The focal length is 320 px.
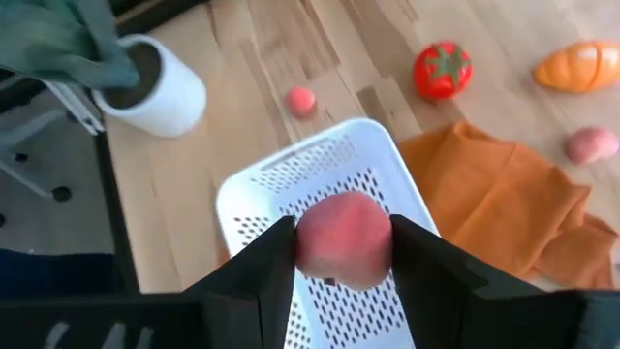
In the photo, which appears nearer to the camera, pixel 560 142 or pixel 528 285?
pixel 528 285

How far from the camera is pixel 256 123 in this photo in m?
0.37

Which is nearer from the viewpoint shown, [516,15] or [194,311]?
[194,311]

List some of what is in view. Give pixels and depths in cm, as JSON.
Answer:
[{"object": "white basket", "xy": [320, 184], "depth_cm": 32.3}]

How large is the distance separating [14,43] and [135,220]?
222 millimetres

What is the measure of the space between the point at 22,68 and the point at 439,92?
1.110ft

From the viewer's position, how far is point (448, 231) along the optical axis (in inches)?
11.23

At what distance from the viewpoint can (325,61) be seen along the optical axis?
1.195ft

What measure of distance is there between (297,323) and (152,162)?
0.855 feet

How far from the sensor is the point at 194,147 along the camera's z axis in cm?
37.9

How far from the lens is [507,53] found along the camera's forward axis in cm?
32.0

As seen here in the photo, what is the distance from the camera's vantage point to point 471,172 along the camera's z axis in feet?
0.93

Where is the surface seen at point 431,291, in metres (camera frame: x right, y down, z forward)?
(0.027, 0.027, 0.073)

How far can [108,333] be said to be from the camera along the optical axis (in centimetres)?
3.6

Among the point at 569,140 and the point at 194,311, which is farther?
the point at 569,140

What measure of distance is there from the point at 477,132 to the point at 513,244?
0.10 metres

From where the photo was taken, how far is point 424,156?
0.30m

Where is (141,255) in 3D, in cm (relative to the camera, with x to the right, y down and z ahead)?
(-20.3, 9.4, 36.4)
